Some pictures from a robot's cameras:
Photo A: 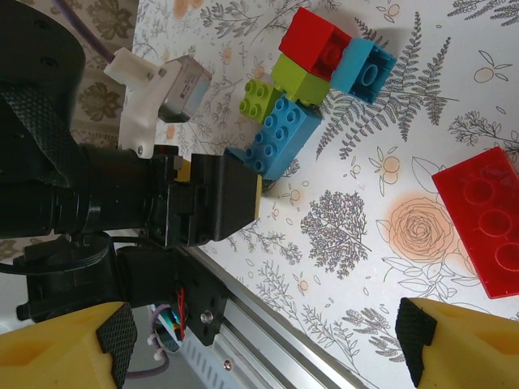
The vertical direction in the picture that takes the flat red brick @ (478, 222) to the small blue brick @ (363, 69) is up.
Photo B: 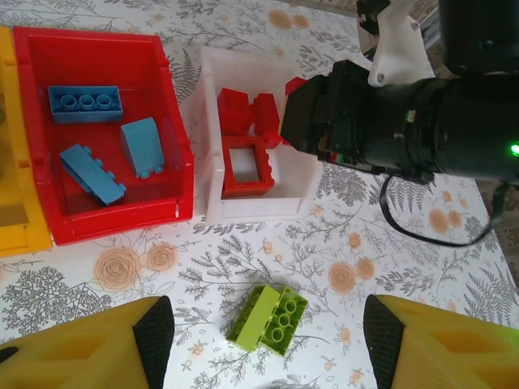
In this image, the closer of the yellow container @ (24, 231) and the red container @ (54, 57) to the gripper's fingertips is the yellow container.
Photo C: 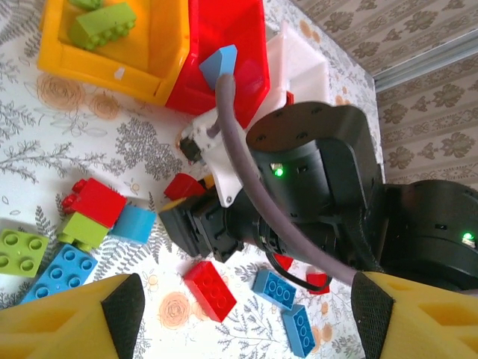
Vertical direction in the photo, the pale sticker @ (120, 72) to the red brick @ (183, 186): down.
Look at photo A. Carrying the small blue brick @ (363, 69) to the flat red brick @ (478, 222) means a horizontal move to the right in the frame.
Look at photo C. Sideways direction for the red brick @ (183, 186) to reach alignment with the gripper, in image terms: right.
